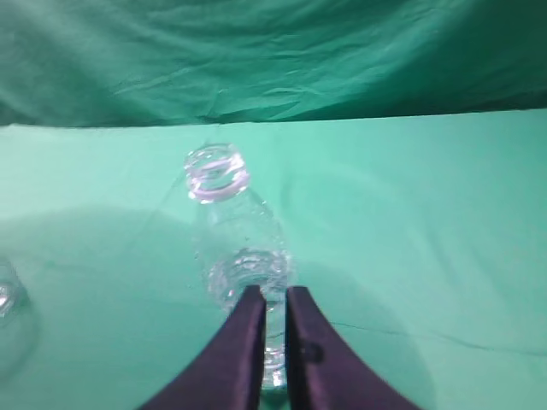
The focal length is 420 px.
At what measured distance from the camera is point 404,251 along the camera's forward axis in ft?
1.24

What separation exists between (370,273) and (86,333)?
0.25m

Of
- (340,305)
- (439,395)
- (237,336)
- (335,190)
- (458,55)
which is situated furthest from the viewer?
(458,55)

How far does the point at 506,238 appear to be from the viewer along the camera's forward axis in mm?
369

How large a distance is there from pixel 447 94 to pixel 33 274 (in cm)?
55.0

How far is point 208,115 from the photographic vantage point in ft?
2.24

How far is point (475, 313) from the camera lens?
31.5 centimetres

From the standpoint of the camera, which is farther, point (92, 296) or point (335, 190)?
point (335, 190)

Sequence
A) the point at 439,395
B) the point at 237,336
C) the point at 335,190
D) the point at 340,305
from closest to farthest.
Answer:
the point at 237,336 → the point at 439,395 → the point at 340,305 → the point at 335,190

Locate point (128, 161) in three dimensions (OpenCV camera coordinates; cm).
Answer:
(-21.1, -4.0, 60.5)

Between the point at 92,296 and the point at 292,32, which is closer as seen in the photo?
the point at 92,296

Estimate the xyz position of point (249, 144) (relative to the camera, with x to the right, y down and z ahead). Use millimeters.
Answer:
(-37, -64, 593)

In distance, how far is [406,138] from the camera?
1.748 ft

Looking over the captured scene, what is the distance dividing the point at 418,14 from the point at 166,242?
410 mm

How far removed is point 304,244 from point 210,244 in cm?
9.7

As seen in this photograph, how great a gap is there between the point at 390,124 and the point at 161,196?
1.040ft

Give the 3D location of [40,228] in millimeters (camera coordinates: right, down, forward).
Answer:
(-273, 45, 492)

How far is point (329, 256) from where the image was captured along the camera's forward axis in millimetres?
389

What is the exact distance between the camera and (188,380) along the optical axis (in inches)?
2.82

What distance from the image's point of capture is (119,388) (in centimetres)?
31.1

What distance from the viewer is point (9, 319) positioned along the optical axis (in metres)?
0.38

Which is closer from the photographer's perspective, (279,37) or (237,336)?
(237,336)

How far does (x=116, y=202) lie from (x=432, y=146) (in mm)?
392
